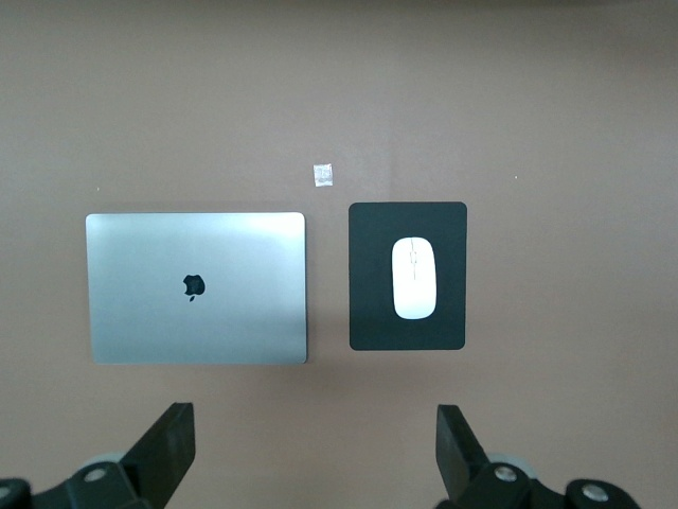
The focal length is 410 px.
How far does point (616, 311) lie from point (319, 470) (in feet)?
1.574

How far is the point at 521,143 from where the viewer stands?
555 mm

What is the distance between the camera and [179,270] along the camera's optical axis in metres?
0.564

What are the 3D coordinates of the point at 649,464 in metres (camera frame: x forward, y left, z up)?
(0.589, -0.444, -0.297)

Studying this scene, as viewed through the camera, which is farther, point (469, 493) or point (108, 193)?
point (108, 193)

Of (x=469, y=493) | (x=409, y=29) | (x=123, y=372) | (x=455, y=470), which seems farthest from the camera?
(x=123, y=372)

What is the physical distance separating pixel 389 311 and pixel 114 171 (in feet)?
1.403

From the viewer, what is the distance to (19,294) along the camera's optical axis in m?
0.580

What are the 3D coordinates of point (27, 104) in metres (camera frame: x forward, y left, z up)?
(0.559, 0.433, 0.212)

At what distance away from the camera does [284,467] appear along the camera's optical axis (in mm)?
596

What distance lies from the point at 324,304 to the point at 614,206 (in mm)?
423

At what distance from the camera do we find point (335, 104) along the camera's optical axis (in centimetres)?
55.4

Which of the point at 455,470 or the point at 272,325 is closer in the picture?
the point at 455,470

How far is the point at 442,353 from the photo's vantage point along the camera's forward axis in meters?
0.579

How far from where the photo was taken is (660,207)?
1.834 ft

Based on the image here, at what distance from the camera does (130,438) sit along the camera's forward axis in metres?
0.595

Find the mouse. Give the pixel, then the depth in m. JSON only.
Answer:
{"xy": [414, 278], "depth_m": 0.570}

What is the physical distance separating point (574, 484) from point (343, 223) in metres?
0.482
